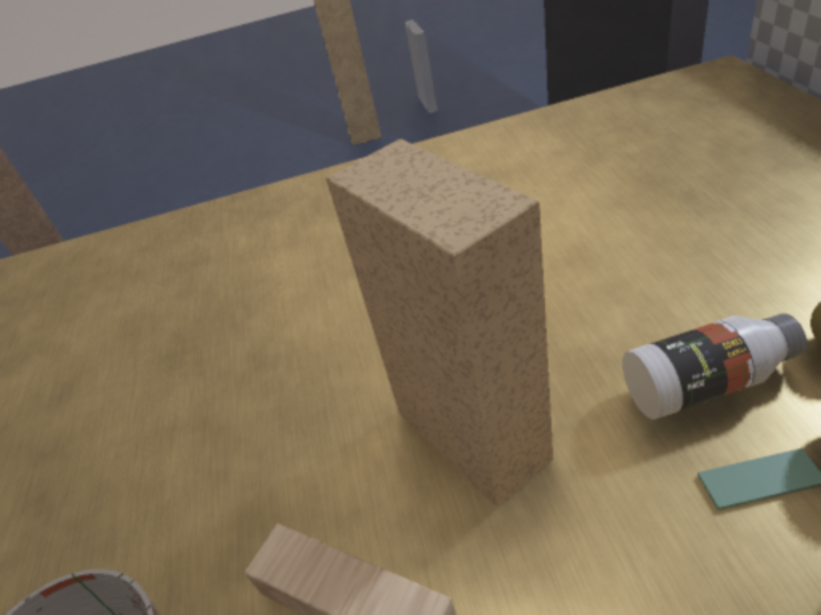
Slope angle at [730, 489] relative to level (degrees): 0
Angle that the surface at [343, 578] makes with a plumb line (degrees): 90
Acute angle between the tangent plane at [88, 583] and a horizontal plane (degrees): 84
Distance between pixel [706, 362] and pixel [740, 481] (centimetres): 7.1
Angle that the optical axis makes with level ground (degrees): 41
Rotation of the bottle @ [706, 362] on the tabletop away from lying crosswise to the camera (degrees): 15
